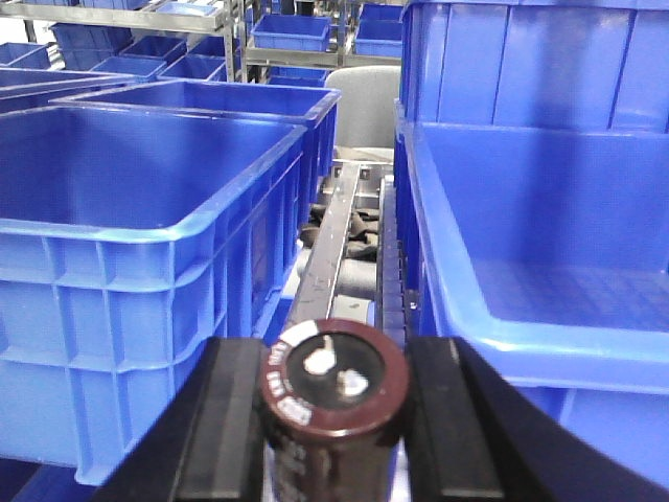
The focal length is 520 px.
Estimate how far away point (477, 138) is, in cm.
58.7
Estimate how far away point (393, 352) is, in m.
0.101
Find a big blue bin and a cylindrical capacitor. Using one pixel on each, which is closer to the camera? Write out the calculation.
Big blue bin: at (199, 98), depth ~ 95.5 cm
Cylindrical capacitor: at (336, 375), depth ~ 9.6 cm
Compare the depths: 9.6 < 95.5
Closer to the camera: cylindrical capacitor
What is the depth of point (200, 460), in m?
0.077
